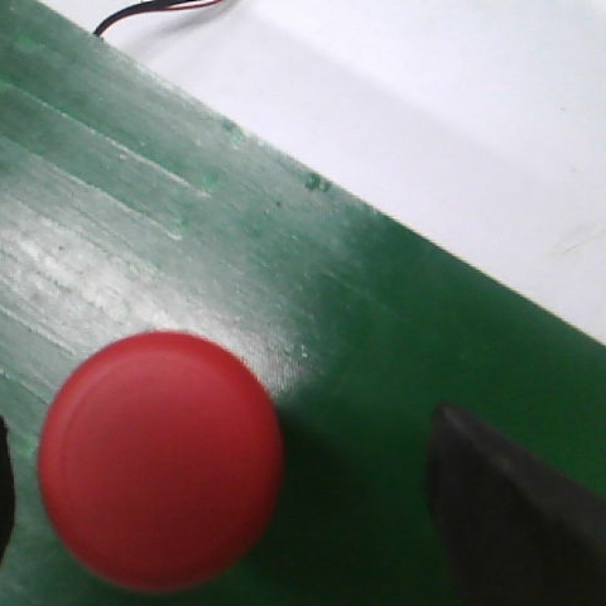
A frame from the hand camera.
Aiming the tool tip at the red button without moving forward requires 0.5 in to the left and 0.4 in up.
